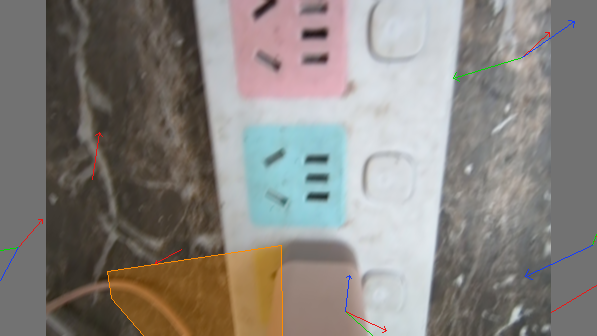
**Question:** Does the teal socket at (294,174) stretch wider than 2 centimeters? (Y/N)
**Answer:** Y

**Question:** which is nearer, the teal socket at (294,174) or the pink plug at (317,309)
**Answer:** the pink plug

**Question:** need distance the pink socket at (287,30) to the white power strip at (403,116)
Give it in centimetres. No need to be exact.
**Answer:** 4 centimeters

